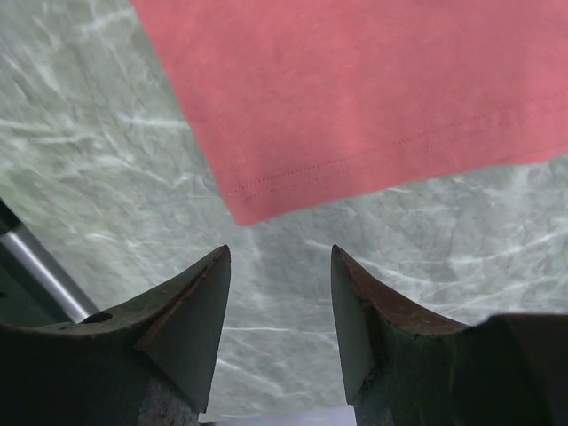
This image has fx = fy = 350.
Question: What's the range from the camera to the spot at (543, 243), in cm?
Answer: about 18.8cm

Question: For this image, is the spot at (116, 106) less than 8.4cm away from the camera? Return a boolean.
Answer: false

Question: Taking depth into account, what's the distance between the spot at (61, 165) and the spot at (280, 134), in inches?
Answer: about 4.0in

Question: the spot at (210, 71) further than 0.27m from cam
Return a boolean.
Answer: false

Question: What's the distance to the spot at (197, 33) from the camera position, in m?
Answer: about 0.125m

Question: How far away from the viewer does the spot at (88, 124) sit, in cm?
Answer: about 14.6cm

